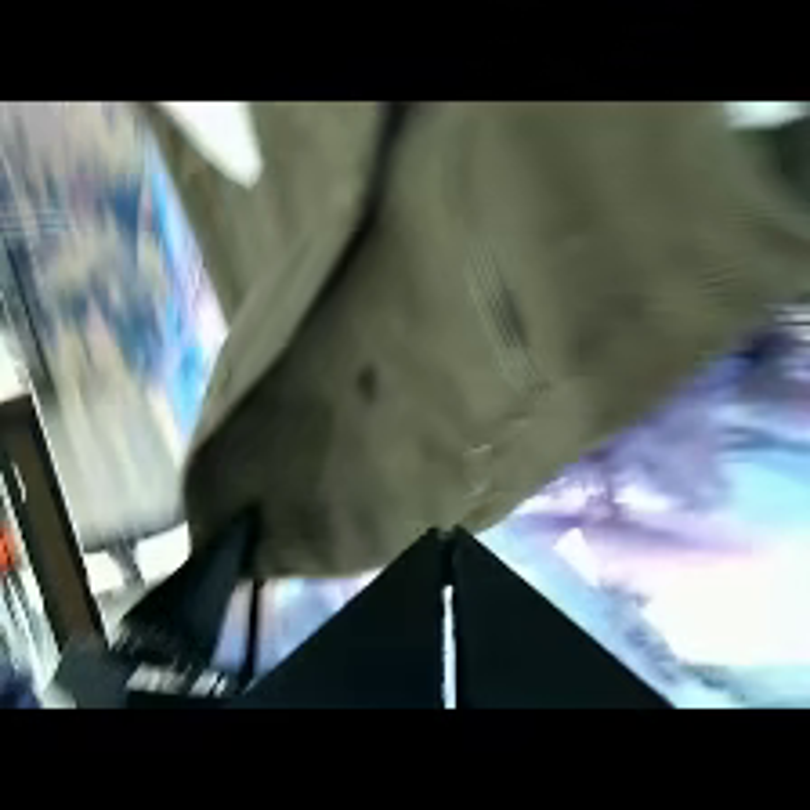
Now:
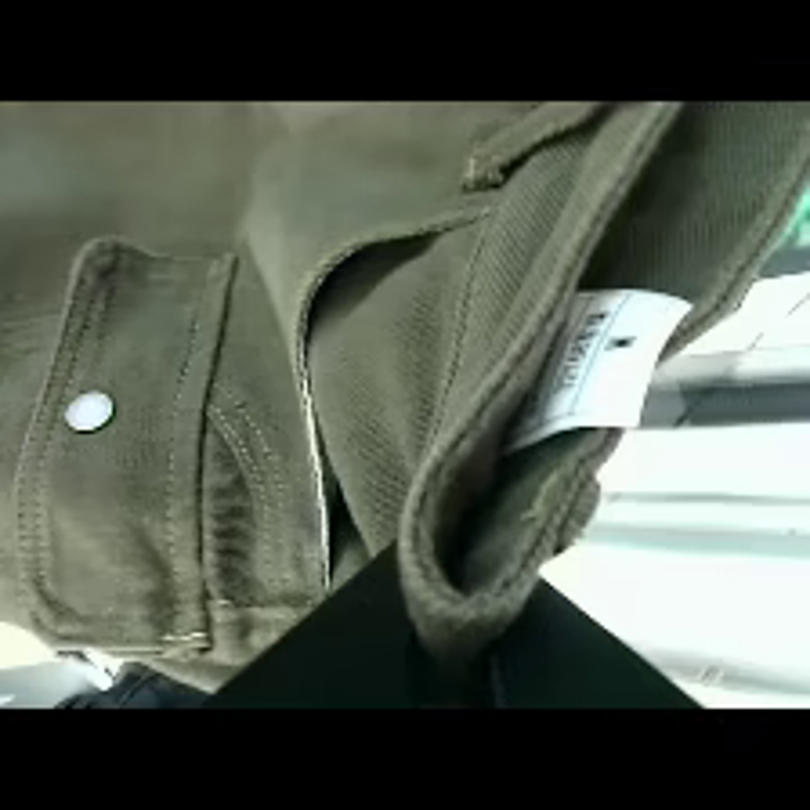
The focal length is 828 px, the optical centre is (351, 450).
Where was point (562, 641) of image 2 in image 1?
on the gripper
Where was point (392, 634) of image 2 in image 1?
on the gripper
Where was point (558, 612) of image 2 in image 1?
on the gripper
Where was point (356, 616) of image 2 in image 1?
on the gripper
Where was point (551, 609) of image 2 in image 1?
on the gripper
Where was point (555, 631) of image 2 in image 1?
on the gripper
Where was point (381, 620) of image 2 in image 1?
on the gripper
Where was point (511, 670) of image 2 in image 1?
on the gripper
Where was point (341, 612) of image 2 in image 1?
on the gripper
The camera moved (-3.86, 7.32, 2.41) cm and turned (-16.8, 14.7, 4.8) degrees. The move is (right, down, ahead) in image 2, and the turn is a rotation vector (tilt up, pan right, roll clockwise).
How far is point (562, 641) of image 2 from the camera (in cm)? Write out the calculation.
Match in image 1: it moves with the camera, so can't triangulate
Depth by eye ≈ 11.5 cm
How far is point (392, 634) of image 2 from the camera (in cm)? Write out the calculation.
Match in image 1: it moves with the camera, so can't triangulate
Depth by eye ≈ 12.0 cm
